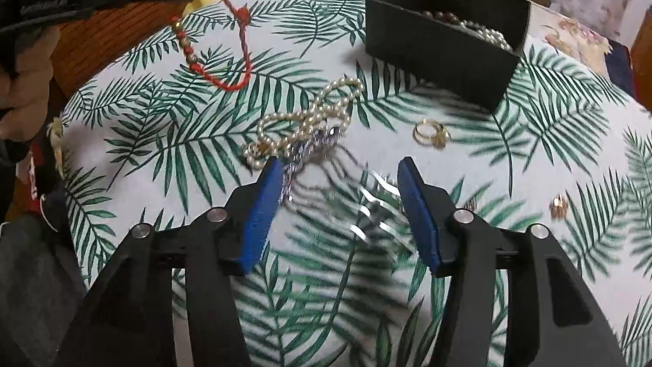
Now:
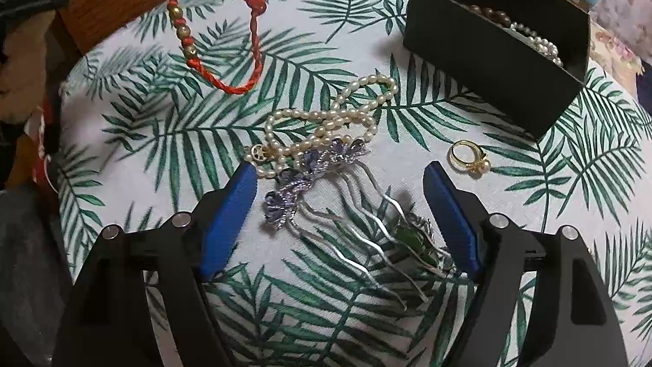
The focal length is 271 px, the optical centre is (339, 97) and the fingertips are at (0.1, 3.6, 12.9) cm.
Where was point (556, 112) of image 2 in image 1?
[504, 86]
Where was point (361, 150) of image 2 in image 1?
[339, 135]
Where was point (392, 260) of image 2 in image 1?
[378, 221]
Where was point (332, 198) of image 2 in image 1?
[320, 177]
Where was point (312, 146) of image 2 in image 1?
[298, 139]
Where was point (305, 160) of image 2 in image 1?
[293, 151]
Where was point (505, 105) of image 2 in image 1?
[459, 88]
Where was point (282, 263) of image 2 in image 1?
[284, 238]
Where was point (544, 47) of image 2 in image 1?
[491, 36]
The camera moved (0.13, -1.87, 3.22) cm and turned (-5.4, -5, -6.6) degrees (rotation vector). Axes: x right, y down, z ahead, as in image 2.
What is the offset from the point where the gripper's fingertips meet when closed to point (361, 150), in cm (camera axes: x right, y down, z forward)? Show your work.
In image 1: (339, 135)
Lens distortion: small
Without the rotation = (339, 135) rotated by (5.4, 5, 6.6) degrees = (360, 110)
Disparity in y = 110 - 150 = -40 px
Pixels from centre = 110 - 97 = 13 px
Depth = (focal length * move down - pixels from centre * move ahead) / disparity = (271 * (-1.87) - 13 * 3.22) / (-40) = (-506.77 - 41.86) / (-40) = -548.63 / (-40) = 13.7 cm
Right of the camera = (x - centre x) * depth / focal length = (361 - 339) * 13.7 / 271 = 1.1 cm
Down from the camera = (y - centre y) * depth / focal length = (150 - 97) * 13.7 / 271 = 2.7 cm
From the fingertips = (right, down, depth) - fingertips = (1.1, 2.7, 13.7) - (0.1, 3.6, 12.9) = (1.0, -0.9, 0.8) cm
Between the fingers? maybe
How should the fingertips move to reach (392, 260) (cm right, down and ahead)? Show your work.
In image 1: (378, 221)
Lens distortion: too large to triangulate
Depth by eye ~ 11.0 cm
Right of the camera ~ 2.5 cm
Down from the camera ~ 7.8 cm
From the fingertips = (right, down, depth) - fingertips = (2.5, 7.8, 11.0) - (0.1, 3.6, 12.9) = (2.4, 4.2, -1.9) cm
Between the fingers? no
